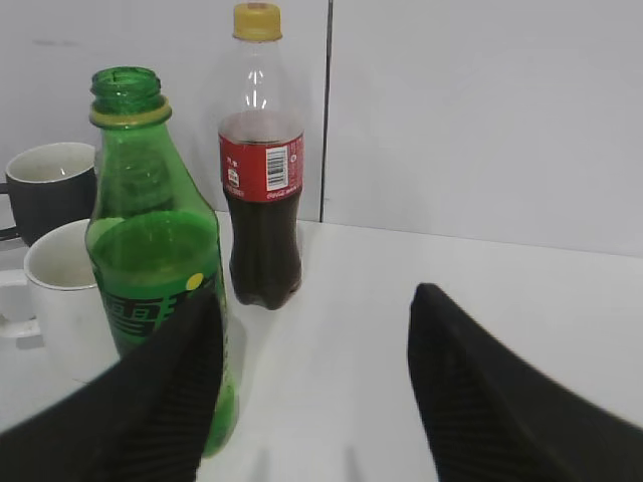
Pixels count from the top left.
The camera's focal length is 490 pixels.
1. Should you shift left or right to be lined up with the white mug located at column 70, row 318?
left
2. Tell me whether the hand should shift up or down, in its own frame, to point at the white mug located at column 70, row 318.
down
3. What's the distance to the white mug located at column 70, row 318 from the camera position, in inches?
about 13.2 inches
